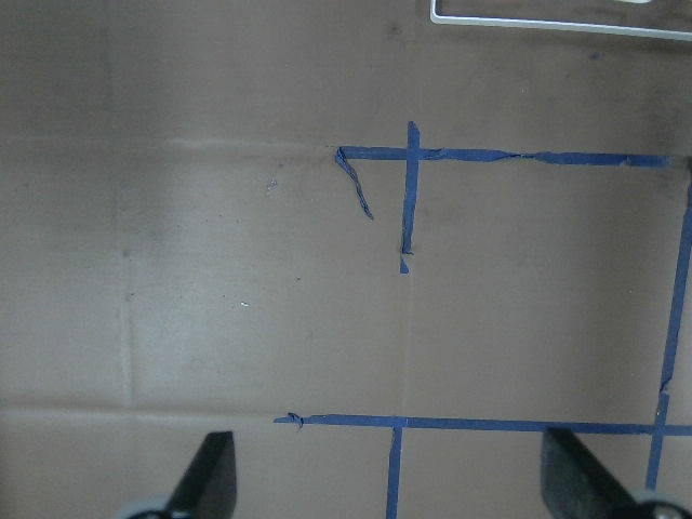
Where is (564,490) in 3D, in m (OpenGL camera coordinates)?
(0.056, -0.061, -0.130)

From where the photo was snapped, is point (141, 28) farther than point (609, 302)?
No

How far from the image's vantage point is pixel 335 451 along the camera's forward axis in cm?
46.6

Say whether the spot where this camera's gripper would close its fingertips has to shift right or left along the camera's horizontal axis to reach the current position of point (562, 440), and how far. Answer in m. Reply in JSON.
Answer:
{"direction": "right", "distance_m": 0.046}

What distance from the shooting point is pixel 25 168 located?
1.394ft

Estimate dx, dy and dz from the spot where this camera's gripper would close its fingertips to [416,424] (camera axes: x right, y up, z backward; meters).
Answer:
(0.049, -0.095, -0.301)

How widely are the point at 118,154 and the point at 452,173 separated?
0.283m

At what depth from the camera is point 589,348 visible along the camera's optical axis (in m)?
0.448

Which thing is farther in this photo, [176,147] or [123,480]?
[123,480]

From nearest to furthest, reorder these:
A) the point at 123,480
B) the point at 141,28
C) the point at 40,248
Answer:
the point at 141,28
the point at 40,248
the point at 123,480

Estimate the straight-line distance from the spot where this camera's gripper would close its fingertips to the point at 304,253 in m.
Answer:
0.288

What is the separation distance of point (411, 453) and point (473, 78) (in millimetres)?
337

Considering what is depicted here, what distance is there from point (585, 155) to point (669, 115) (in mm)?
76

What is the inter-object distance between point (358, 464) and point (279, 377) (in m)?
0.112

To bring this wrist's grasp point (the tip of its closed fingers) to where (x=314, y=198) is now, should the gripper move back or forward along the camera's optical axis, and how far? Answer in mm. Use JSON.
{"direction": "forward", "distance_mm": 268}

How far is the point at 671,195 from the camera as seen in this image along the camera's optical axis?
0.425 metres

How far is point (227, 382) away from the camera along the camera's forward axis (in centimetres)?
45.5

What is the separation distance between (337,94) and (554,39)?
0.594ft

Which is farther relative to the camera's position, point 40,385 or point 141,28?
point 40,385

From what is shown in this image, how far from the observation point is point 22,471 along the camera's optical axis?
1.548ft

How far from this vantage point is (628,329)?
1.458 ft

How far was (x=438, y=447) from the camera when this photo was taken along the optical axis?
464mm

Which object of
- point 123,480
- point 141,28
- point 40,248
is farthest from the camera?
point 123,480

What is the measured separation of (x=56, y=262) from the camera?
43.8 centimetres

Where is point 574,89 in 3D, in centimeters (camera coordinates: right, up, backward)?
(18.3, 13.8, -41.1)

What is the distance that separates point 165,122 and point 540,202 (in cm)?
32.3

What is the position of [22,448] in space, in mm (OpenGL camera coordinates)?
(-311, -181, -468)
